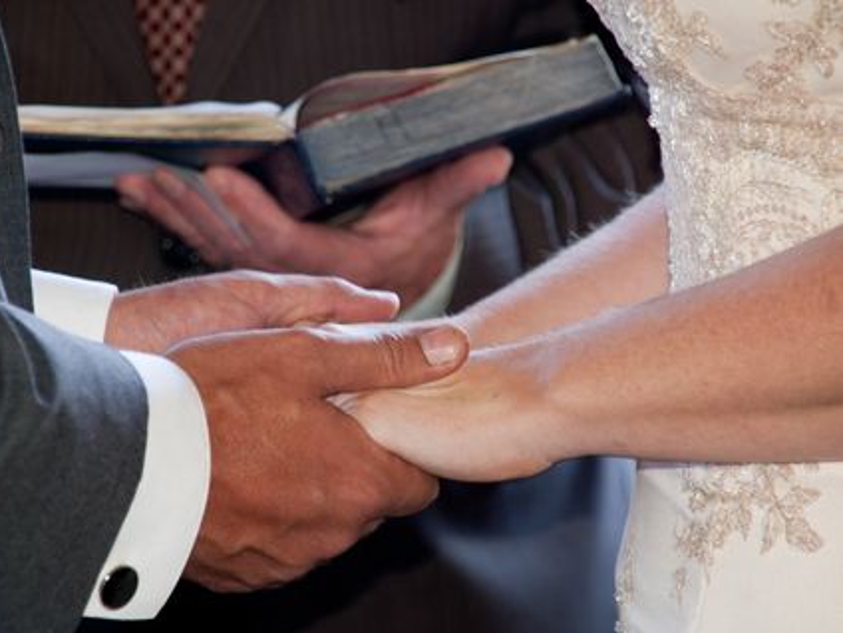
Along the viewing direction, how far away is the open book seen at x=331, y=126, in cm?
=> I'd say 130.5 cm.
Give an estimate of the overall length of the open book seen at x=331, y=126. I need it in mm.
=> It measures roughly 290 mm.
